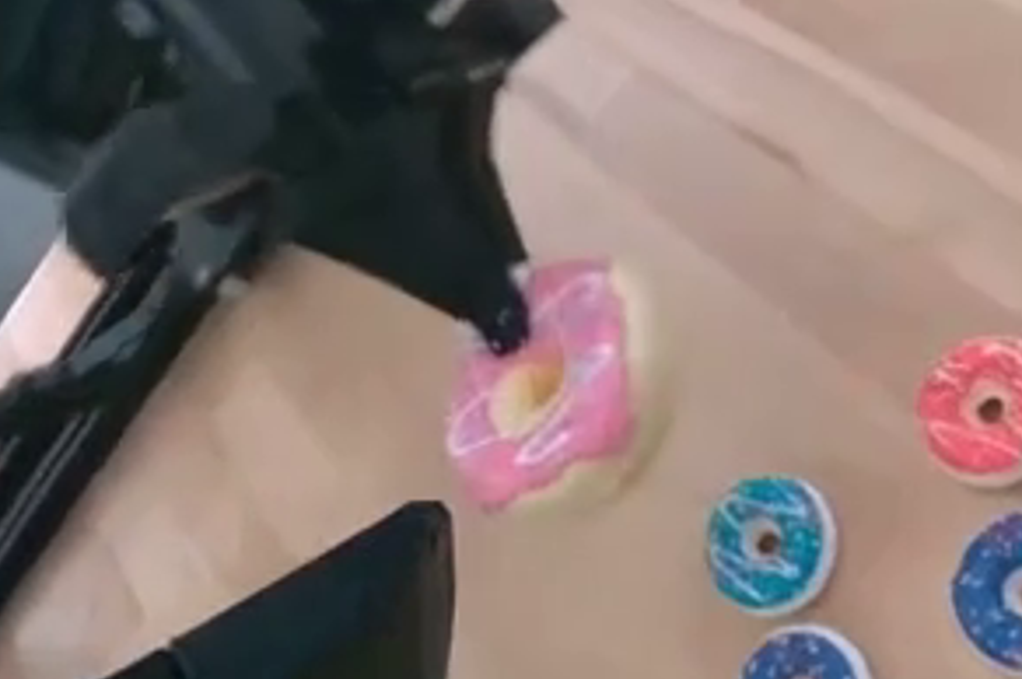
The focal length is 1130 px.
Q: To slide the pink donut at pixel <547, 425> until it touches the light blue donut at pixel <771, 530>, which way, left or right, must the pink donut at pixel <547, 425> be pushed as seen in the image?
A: right
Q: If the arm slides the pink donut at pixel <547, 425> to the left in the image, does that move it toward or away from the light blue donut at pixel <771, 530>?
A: away from
